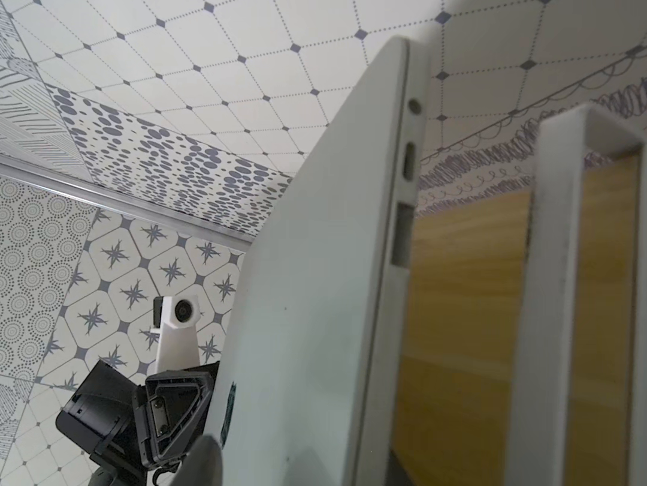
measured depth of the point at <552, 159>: 10 cm
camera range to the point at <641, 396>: 10 cm
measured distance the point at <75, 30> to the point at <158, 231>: 55 cm
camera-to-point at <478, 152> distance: 32 cm
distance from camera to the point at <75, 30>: 27 cm
